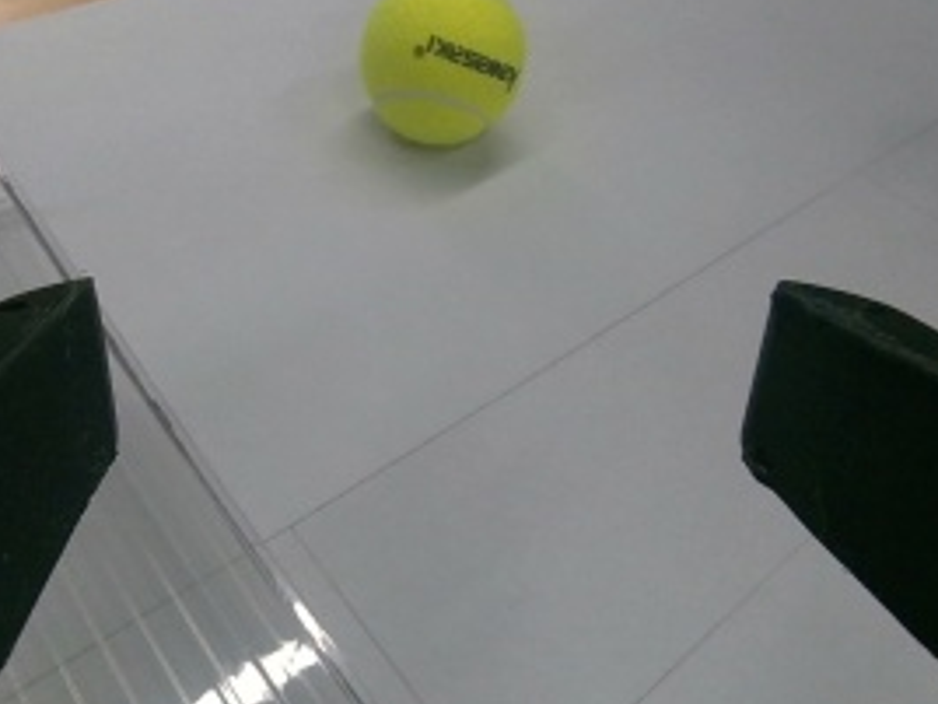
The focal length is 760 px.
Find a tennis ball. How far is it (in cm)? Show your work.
Location: (446, 33)
Opposite edges: (362, 57), (523, 57)
Span in the image = 523 − 362 = 161 px
Physical span ≈ 6.2 cm
Depth = focal length × physical span ÷ span in the image = 760 × 6.2 ÷ 161 = 29.3 cm
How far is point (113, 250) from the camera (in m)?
0.273
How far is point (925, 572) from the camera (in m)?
0.073
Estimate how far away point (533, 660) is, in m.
0.198
